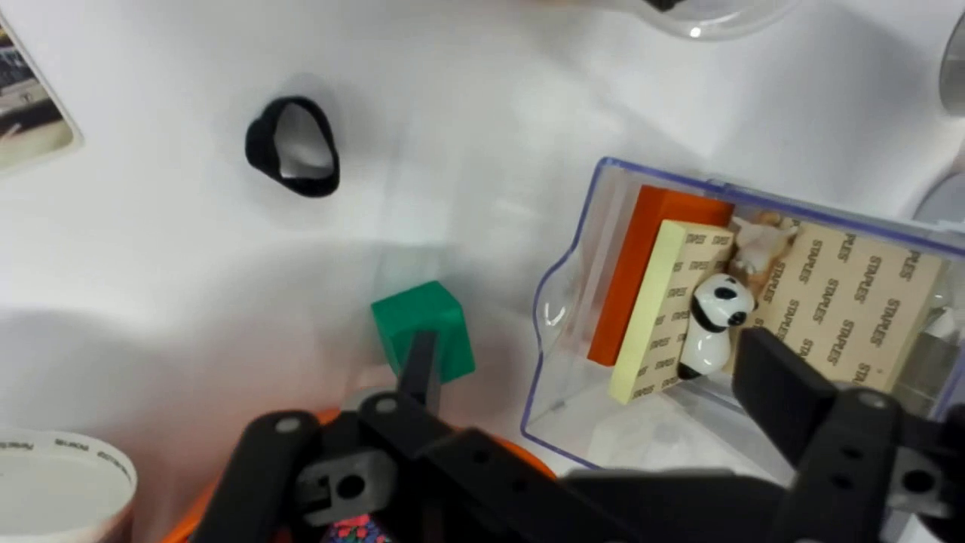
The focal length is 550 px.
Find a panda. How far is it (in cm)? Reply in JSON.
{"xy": [721, 304], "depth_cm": 24.3}
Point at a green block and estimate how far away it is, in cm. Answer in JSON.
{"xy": [424, 308], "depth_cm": 21.2}
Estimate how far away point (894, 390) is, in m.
0.213
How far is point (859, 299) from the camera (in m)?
0.222
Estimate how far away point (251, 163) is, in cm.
18.0
